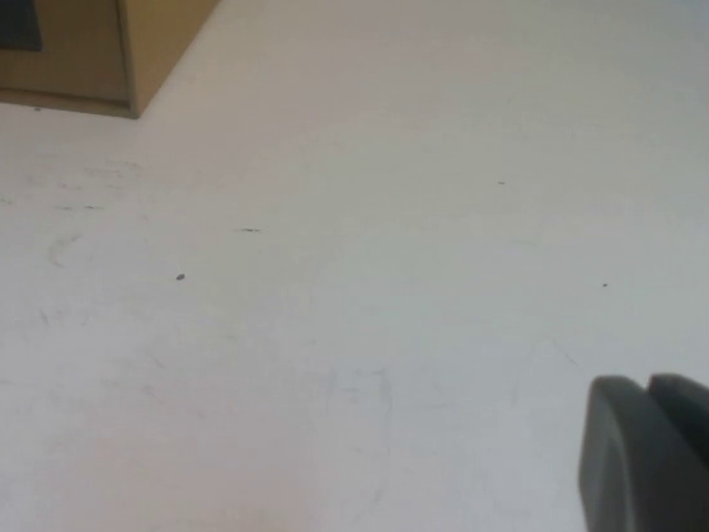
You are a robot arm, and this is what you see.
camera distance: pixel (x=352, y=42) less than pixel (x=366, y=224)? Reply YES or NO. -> NO.
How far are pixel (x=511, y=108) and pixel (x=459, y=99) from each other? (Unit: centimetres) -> 3.3 centimetres.
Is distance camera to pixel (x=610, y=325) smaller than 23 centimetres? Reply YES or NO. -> NO.
